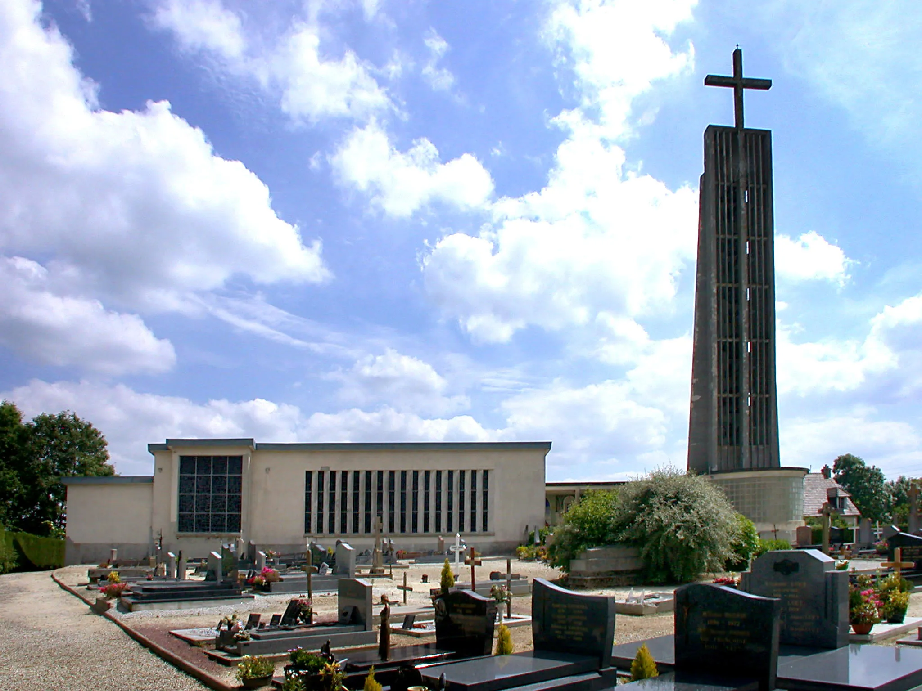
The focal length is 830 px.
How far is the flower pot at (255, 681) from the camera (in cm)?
1029.7
